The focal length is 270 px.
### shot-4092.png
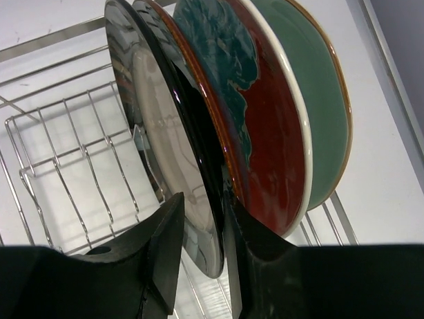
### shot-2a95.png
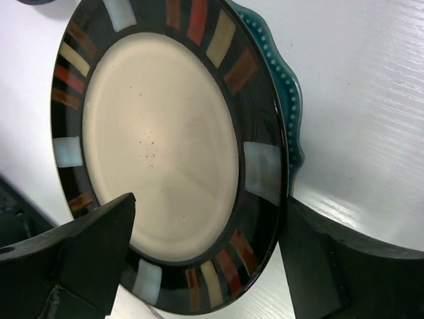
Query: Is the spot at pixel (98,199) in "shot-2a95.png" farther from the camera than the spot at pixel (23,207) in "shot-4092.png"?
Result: No.
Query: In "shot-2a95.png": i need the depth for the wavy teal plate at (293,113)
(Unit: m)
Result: 0.139 m.
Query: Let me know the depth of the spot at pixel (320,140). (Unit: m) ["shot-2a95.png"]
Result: 0.158 m.
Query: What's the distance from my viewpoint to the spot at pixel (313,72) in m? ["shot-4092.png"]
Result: 0.159 m.
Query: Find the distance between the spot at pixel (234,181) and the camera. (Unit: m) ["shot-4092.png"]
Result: 0.133 m.
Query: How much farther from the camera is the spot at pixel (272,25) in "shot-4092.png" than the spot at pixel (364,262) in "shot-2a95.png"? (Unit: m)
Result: 0.097 m.
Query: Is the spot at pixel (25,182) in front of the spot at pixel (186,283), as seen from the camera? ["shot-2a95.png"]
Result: No.
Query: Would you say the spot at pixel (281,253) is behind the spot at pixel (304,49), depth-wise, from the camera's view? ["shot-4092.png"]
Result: No.
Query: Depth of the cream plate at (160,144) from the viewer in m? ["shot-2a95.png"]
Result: 0.189 m.
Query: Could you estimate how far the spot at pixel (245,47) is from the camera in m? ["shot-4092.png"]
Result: 0.178 m.
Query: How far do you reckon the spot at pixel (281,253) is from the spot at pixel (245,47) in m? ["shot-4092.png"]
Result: 0.146 m.
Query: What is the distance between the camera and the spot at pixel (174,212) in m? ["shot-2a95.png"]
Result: 0.189 m.
